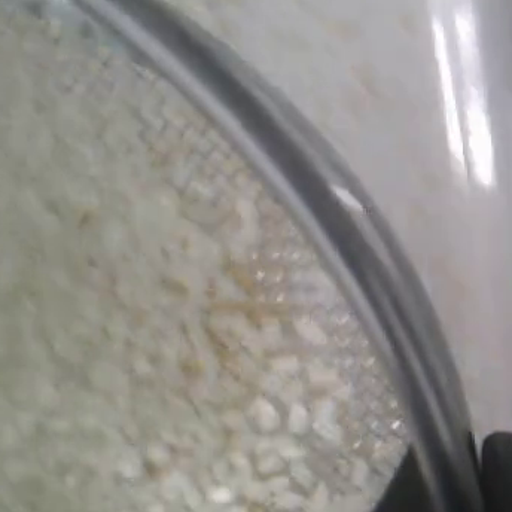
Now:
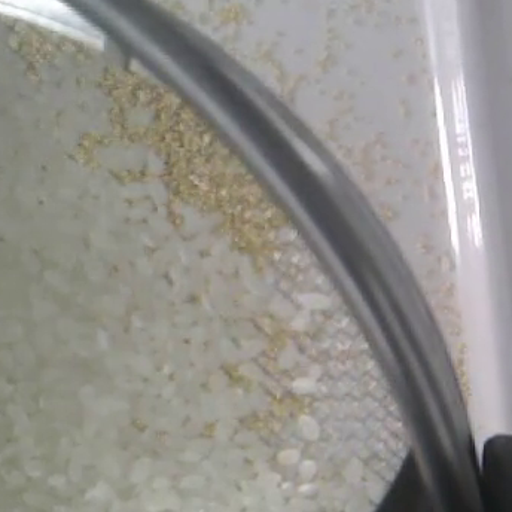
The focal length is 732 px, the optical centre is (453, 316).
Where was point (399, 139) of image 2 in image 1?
[404, 229]
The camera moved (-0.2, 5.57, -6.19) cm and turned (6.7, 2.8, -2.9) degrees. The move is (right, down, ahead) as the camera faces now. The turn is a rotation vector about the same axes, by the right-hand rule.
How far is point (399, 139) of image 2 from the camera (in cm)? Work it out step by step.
Same point in image 1: (404, 229)
Lens distortion: small
With the camera's turn undone = (404, 229) rotated by (-6.7, -2.8, 2.9) degrees = (371, 312)
Disparity in y = 312 - 139 = 173 px
Pixels from centre = 312 - 316 = -4 px
Depth = (focal length × move down - pixels from centre × move ahead) / disparity = (732 × 5.57 - (-4) × (-6.19)) / 173 = (4077.24 - 24.76) / 173 = 4052.48 / 173 = 23.4 cm
